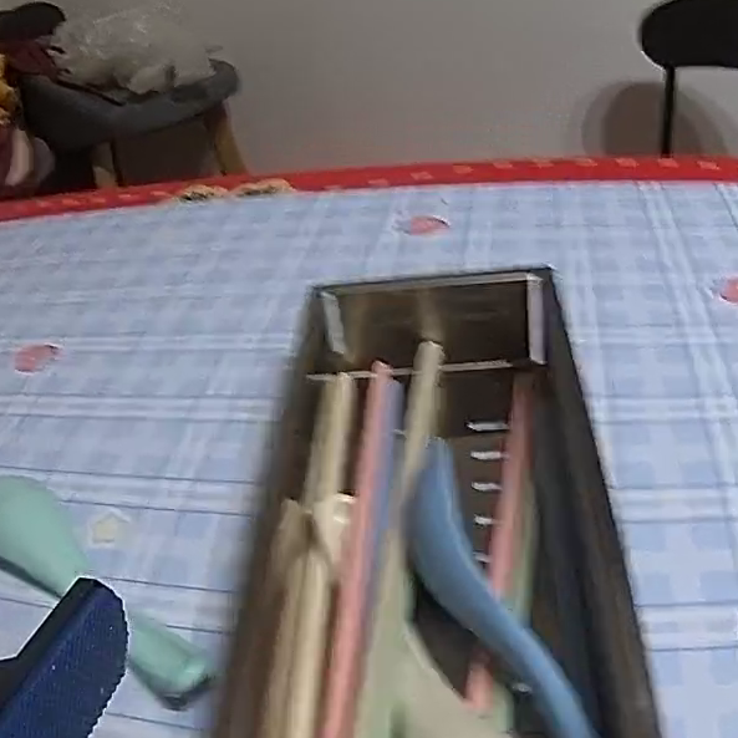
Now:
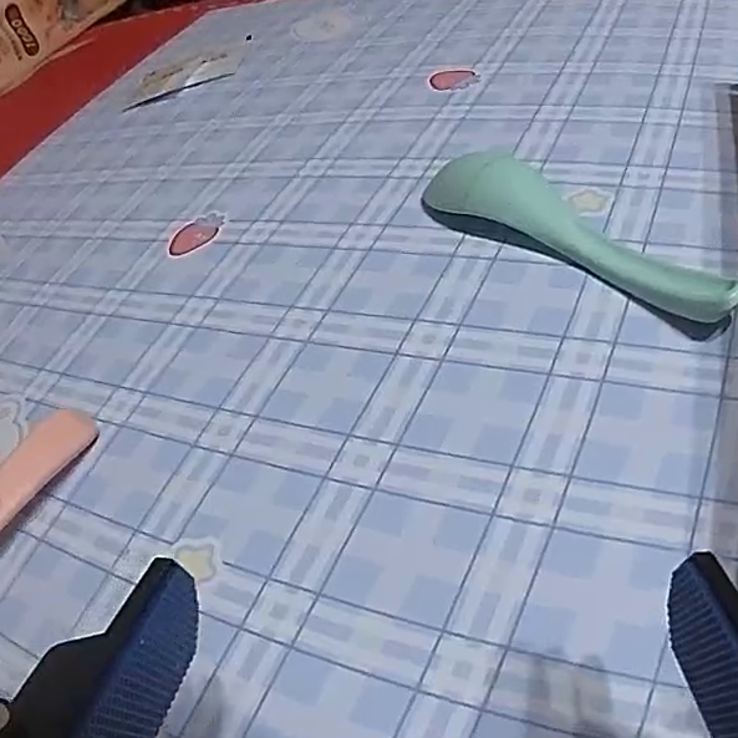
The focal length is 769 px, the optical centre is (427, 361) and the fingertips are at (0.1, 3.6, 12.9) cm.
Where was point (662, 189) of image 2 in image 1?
[183, 512]
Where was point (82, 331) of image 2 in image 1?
out of view
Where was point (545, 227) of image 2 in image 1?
[45, 570]
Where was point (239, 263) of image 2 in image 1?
out of view
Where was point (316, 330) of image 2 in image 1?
out of view
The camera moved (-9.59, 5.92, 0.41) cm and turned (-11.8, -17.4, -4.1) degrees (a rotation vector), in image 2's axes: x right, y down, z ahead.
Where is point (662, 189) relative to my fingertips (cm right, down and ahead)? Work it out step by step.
Same point in image 1: (183, 512)
Lens distortion: too large to triangulate
Estimated depth ~ 27.9 cm
Right of the camera ~ 9.0 cm
Down from the camera ~ -6.6 cm
From the fingertips = (right, down, depth) - fingertips = (9.0, -6.6, 27.9) - (0.1, 3.6, 12.9) = (8.9, -10.2, 15.0) cm
Would the fingertips close on that exact spot? no
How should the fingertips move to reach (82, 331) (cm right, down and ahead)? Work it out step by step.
Same point in image 1: out of view, so can't triangulate
Estimated depth ~ 30.3 cm
Right of the camera ~ -14.6 cm
Down from the camera ~ -1.3 cm
From the fingertips = (right, down, depth) - fingertips = (-14.6, -1.3, 30.3) - (0.1, 3.6, 12.9) = (-14.7, -4.9, 17.4) cm
Would the fingertips close on that exact spot? no
